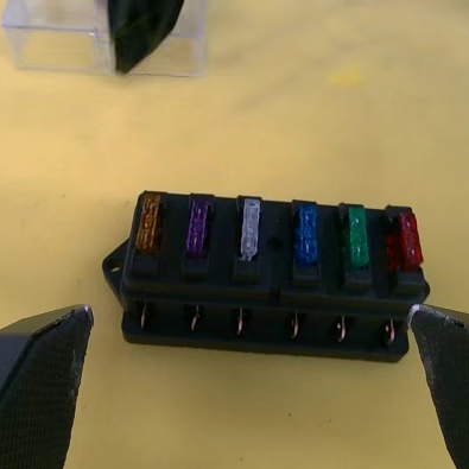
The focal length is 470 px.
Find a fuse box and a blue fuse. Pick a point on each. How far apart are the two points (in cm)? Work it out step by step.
Fuse box: at (251, 273), depth ≈ 13.1 cm
Blue fuse: at (306, 242), depth ≈ 13.4 cm
Difference across the image ≈ 1.8 cm
Depth difference = 13.4 - 13.1 = 0.3 cm
Straight-line distance = √(difference across the image² + depth difference²) = √(1.8² + 0.3²) = 1.8 cm
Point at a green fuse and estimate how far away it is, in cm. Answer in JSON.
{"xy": [356, 242], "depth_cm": 13.5}
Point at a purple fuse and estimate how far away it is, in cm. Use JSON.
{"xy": [201, 204], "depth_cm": 14.5}
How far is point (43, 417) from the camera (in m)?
0.075
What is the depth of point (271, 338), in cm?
14.6
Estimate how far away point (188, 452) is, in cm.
13.5
